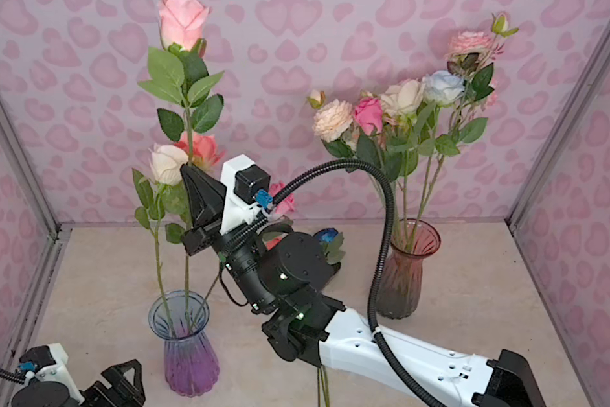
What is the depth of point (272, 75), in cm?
97.4
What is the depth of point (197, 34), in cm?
47.5
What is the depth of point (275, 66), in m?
0.963
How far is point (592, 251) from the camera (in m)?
1.004
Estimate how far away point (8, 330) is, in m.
1.092
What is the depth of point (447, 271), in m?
1.137
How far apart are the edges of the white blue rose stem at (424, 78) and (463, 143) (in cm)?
13.4
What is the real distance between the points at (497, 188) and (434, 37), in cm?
44.4
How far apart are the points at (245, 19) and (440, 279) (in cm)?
69.0
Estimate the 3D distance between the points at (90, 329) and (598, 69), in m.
1.133
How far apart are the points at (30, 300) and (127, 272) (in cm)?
23.5
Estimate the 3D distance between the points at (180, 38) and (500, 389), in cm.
49.5
